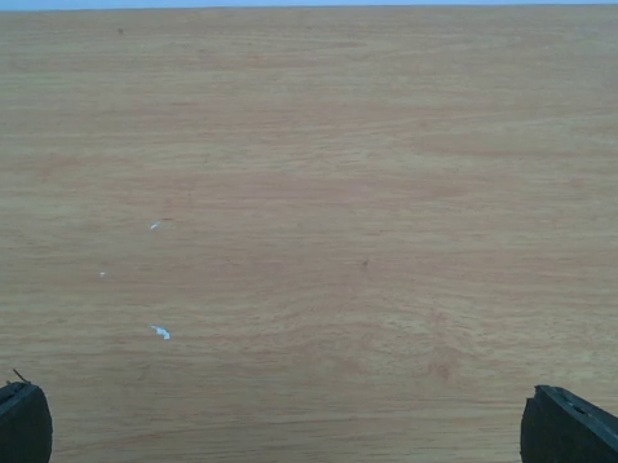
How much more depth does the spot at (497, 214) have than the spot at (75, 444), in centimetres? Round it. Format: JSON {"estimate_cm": 9}
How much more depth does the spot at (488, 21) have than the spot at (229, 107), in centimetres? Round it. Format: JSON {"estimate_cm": 9}
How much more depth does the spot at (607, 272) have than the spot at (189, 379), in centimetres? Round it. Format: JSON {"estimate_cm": 4}
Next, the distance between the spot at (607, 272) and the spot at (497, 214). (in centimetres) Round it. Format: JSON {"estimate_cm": 5}
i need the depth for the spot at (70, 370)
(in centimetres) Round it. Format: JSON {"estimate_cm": 19}
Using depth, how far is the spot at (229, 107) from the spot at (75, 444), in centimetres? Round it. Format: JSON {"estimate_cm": 21}
